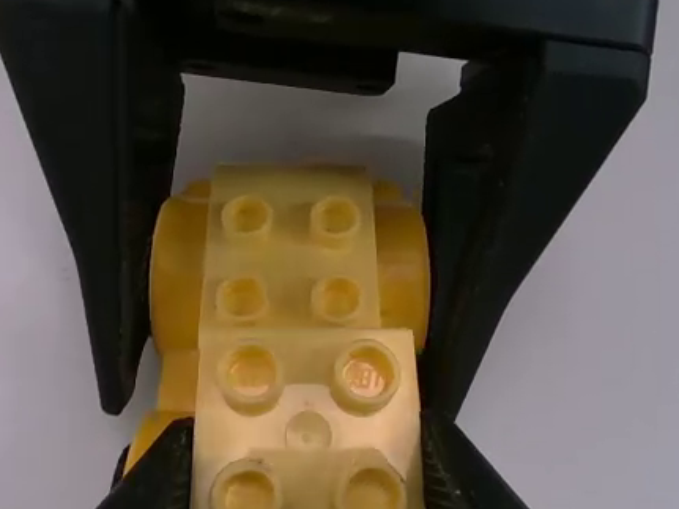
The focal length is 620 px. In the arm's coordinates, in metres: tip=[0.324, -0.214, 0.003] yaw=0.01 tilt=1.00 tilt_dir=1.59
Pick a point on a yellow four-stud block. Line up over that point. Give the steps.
Yellow four-stud block: pixel (307, 476)
Spot straight below the gripper: (316, 451)
Gap right in the picture: about -0.001 m
Gap up in the picture: about -0.006 m
Picture right, in the arm's axes = (cos(yaw), sin(yaw)) = (cos(0.01), sin(0.01)) = (1.000, 0.010)
Picture up, in the arm's axes = (-sin(yaw), cos(yaw)) = (-0.010, 1.000)
Move = gap right * picture right + gap up * picture up = -0.001 * (1.000, 0.010) + (-0.006) * (-0.010, 1.000) = (-0.001, -0.006) m
New position = tip + move = (0.324, -0.214) + (-0.001, -0.006) = (0.323, -0.220) m
Length of the move = sqrt((-0.001)^2 + (-0.006)^2) = 0.006 m
Lined up before moving (within 0.02 m)? 0.006 < 0.02, so yes
